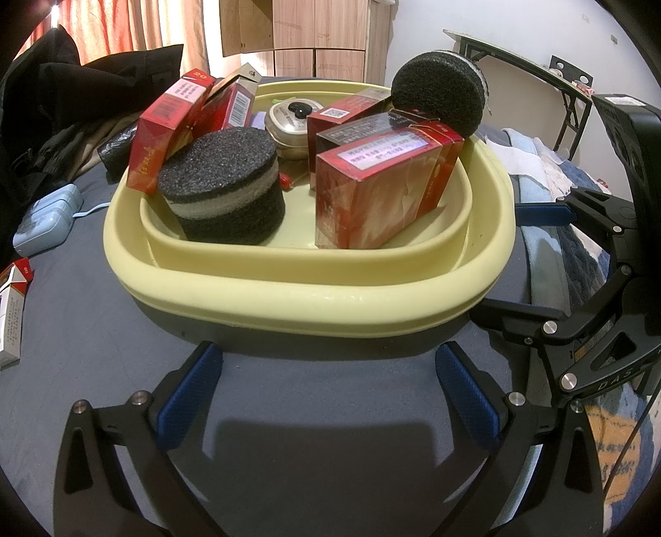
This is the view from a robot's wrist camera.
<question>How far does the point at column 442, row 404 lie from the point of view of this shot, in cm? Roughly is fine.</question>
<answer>approximately 11 centimeters</answer>
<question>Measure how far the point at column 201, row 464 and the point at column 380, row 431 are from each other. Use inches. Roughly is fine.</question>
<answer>approximately 4 inches</answer>
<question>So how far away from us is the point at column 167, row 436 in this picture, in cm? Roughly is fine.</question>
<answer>approximately 6 centimeters</answer>
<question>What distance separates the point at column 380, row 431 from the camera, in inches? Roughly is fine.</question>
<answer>approximately 4 inches</answer>
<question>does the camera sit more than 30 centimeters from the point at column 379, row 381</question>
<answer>no</answer>
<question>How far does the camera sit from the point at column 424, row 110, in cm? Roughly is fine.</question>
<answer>approximately 13 centimeters</answer>
